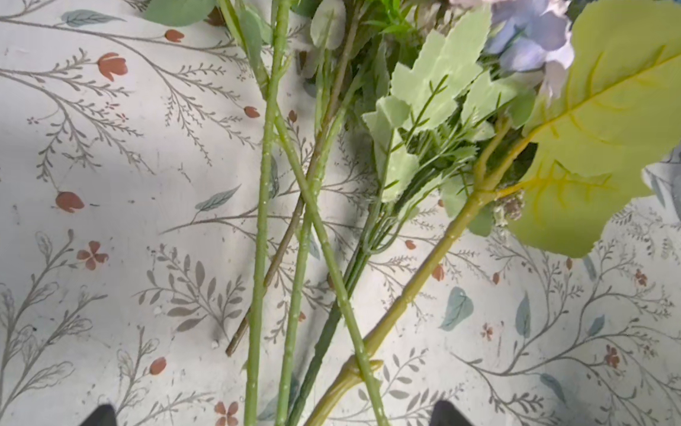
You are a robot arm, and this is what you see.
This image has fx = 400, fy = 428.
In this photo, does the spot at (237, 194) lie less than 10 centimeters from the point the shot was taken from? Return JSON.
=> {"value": false}
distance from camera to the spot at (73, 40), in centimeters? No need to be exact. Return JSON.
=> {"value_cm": 19}
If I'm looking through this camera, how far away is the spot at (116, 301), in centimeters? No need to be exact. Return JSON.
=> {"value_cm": 17}
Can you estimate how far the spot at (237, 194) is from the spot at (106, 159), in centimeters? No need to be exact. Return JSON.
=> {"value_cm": 7}
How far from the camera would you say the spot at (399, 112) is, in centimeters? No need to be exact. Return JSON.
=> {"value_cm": 21}
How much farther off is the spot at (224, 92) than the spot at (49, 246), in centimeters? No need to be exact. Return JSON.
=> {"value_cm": 7}
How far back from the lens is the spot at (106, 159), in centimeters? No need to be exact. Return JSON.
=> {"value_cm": 18}
